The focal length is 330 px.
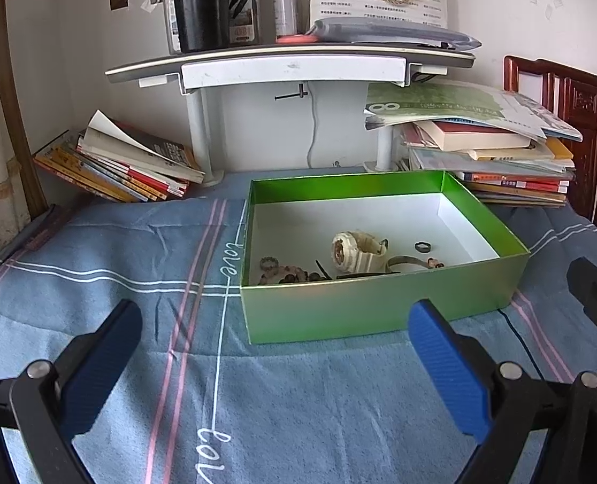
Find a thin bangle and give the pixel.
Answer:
[405,260]

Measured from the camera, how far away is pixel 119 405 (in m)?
0.22

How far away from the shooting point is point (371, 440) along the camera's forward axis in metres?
0.21

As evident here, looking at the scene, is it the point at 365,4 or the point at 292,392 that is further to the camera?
the point at 365,4

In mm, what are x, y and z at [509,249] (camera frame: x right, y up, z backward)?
(223, -13, -296)

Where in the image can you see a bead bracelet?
(274, 267)

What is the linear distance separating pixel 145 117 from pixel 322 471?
657mm

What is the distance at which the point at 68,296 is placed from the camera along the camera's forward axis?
1.075 ft

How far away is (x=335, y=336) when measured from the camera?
29.1cm

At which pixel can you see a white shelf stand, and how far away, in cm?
(290, 64), 30.4 cm

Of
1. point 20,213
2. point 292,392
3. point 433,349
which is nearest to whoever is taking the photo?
point 433,349

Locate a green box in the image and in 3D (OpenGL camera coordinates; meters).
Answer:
(381,312), at (0.073, -0.062, -0.277)

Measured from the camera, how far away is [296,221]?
0.44 metres

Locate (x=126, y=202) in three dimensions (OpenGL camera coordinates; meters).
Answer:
(-0.295, 0.063, -0.509)

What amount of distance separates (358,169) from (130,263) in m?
0.46

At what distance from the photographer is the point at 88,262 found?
1.249 ft

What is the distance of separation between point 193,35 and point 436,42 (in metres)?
0.30

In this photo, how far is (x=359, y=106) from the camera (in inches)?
24.05

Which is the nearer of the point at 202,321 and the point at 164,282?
the point at 202,321

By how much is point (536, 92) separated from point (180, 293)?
0.88 meters

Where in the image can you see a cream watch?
(354, 249)

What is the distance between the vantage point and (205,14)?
312 millimetres
